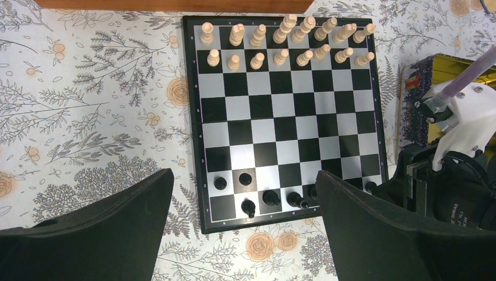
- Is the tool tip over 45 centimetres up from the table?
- no
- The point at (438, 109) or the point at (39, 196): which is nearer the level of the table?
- It's the point at (39, 196).
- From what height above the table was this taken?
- It's 34.4 centimetres up.
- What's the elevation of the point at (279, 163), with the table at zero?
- It's 1.7 centimetres up.
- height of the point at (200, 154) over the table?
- Its height is 1.6 centimetres.
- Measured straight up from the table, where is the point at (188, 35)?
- It's 1.6 centimetres up.
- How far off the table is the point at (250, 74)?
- It's 1.7 centimetres up.
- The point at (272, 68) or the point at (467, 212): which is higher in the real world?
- The point at (467, 212) is higher.
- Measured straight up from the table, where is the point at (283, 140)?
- Its height is 1.7 centimetres.
